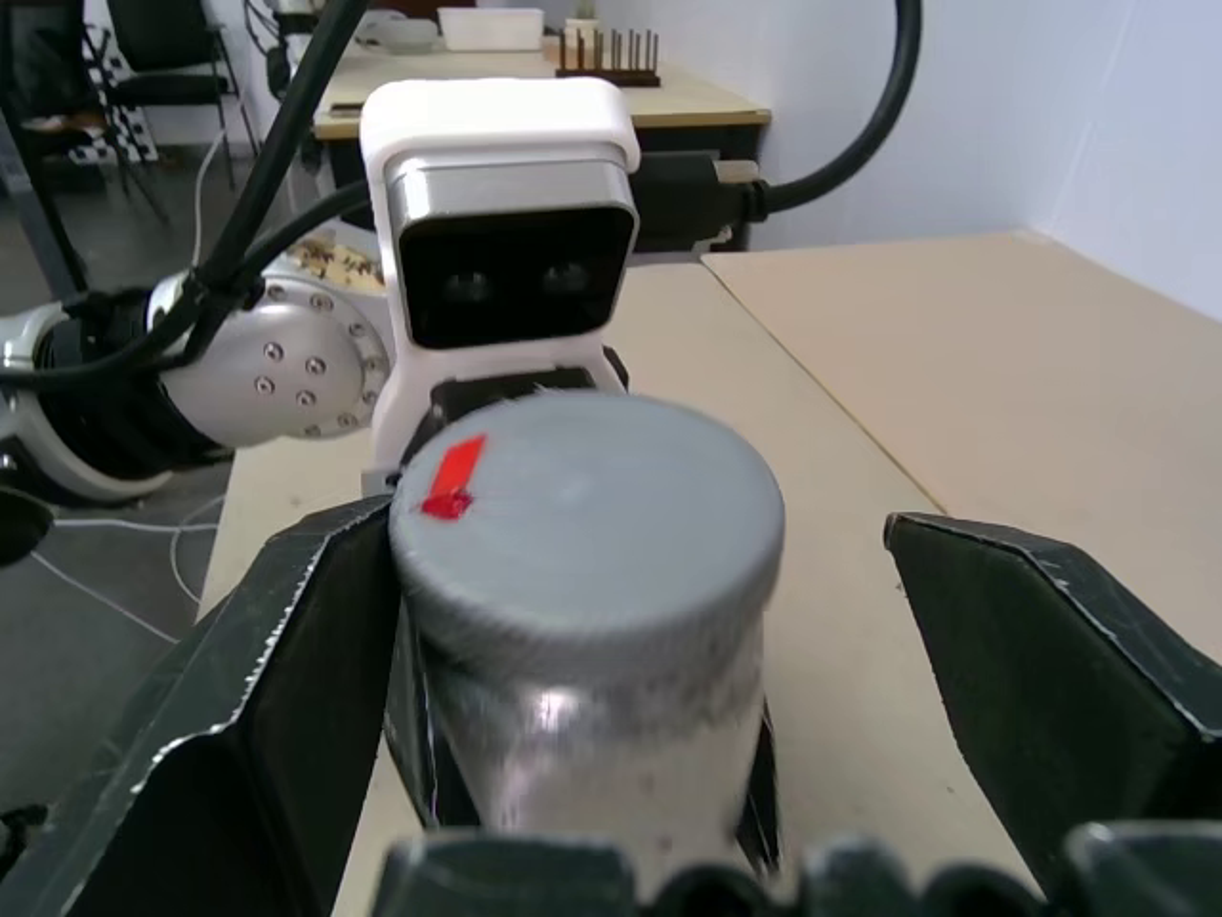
Query: Guess how far the grey lid is from the lens.
Result: About 3.2 inches.
Query: Judging by the image, how wide do you think the grey lid is?
Result: About 1.7 inches.
